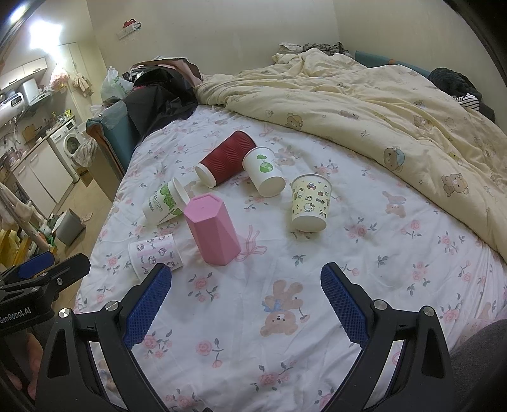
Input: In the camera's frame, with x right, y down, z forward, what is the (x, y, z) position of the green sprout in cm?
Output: (2.7, -10.0, 35.8)
